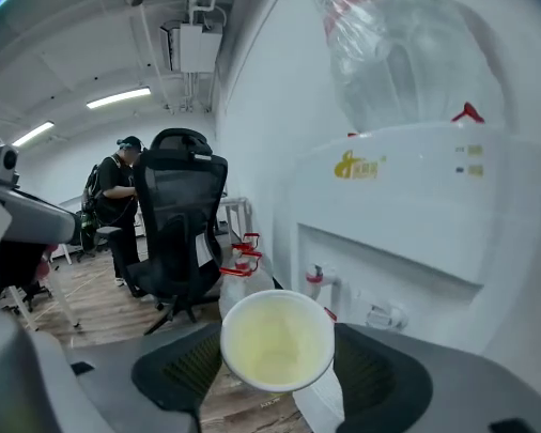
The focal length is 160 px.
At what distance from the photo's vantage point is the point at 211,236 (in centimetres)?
81.4

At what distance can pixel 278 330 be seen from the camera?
0.09 m

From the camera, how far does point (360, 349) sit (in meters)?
0.05

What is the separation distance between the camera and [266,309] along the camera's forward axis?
9.5 cm

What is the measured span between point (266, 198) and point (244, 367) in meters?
1.01

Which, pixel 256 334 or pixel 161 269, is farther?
pixel 161 269

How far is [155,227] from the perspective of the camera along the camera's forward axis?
547 millimetres

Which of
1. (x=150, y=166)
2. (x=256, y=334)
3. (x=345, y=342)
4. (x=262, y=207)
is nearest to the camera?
(x=345, y=342)

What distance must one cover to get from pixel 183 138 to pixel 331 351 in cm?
75.0

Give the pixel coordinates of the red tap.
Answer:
[319,279]

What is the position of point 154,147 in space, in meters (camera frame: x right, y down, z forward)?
(-0.422, -0.265, 0.517)

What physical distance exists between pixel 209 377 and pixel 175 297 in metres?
0.84

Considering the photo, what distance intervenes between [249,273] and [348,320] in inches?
17.80

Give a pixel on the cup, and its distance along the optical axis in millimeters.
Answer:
(277, 342), 88 millimeters

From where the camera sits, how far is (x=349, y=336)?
63 millimetres

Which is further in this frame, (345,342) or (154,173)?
(154,173)

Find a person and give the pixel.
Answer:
[120,204]

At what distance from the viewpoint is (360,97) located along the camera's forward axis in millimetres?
197

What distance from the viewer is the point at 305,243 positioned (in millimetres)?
256

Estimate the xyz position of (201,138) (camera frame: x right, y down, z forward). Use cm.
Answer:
(-29.2, -33.7, 64.7)
